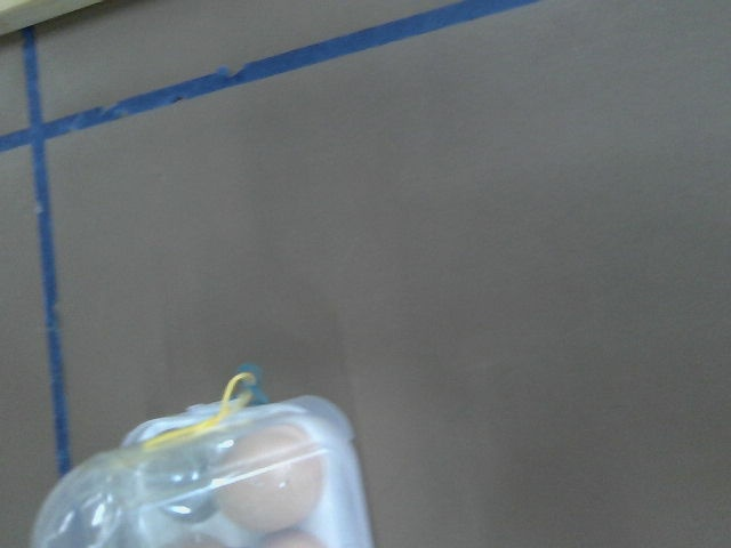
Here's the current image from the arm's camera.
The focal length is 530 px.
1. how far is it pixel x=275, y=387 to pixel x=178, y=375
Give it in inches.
approx 2.2 inches
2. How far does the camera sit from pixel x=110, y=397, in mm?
285 millimeters from the camera.
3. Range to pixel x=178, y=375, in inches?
10.8 inches.
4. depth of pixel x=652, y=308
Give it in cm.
It's 21.6 centimeters away.
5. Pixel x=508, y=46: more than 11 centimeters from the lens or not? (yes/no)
yes
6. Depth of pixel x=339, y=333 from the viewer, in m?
Roughly 0.252 meters from the viewpoint.
